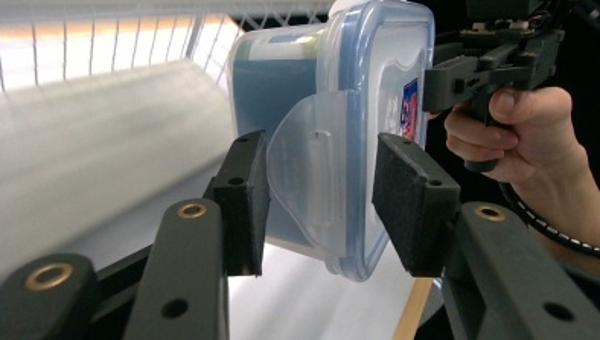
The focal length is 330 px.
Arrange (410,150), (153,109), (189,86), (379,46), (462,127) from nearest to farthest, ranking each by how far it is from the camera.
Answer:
(410,150) → (379,46) → (462,127) → (153,109) → (189,86)

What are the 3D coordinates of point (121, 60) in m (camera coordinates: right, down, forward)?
(-0.213, -0.131, 0.390)

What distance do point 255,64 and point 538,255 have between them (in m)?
0.113

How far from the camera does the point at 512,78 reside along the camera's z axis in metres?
0.185

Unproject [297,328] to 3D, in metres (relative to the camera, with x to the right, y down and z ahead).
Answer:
(-0.002, 0.145, 0.303)

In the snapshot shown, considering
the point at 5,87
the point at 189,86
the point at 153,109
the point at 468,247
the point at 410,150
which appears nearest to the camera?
the point at 468,247

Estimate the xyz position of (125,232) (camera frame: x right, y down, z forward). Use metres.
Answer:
(-0.148, 0.053, 0.280)

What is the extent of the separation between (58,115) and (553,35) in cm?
39.3

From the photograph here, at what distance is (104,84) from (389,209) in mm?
360

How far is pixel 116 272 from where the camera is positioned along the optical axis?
6.9cm

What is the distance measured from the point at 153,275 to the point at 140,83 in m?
0.378

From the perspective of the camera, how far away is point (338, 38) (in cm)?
10.7

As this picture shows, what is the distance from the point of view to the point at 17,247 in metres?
0.224

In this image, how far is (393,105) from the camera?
149 millimetres

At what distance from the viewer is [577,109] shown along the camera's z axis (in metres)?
1.062

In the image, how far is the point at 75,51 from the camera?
0.363 meters

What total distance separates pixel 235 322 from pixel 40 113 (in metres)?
0.253

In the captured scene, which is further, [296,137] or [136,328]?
[296,137]

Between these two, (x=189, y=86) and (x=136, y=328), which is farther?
(x=189, y=86)

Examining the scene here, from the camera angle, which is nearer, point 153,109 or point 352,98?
point 352,98

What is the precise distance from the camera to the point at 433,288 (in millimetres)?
443

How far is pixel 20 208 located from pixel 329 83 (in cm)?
25.7

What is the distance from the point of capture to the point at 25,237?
0.230 metres
